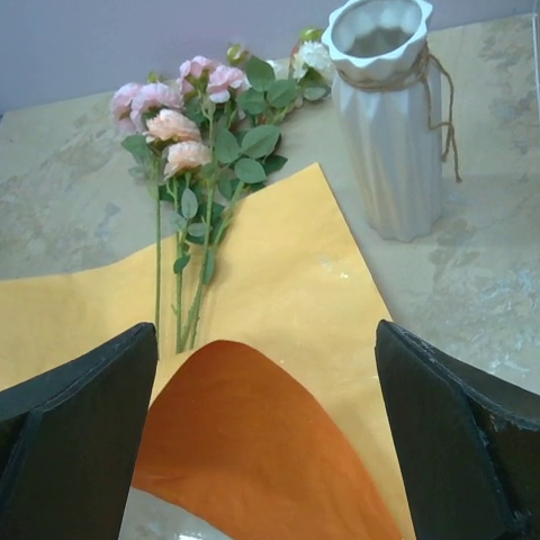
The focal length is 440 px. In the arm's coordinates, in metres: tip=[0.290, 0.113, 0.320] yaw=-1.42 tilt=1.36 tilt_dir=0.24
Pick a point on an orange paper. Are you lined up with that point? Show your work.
Orange paper: pixel (290, 477)
Where the gripper would land if lowered vertically: (384, 436)
Offset right in the image ≈ -0.081 m
Offset up in the image ≈ -0.034 m
Image right, in the arm's axes = (cos(yaw), sin(yaw)) = (cos(-1.42), sin(-1.42)) = (0.150, -0.989)
Image up, in the arm's axes = (-sin(yaw), cos(yaw)) = (0.989, 0.150)
Move = offset right * image right + offset up * image up = -0.081 * (0.150, -0.989) + (-0.034) * (0.989, 0.150) = (-0.046, 0.075) m
New position = tip + move = (0.290, 0.113) + (-0.046, 0.075) = (0.244, 0.188) m
Distance to move = sqrt((-0.046)^2 + 0.075^2) = 0.088 m
Lined up (within 0.02 m)? 0.088 >= 0.02, so no
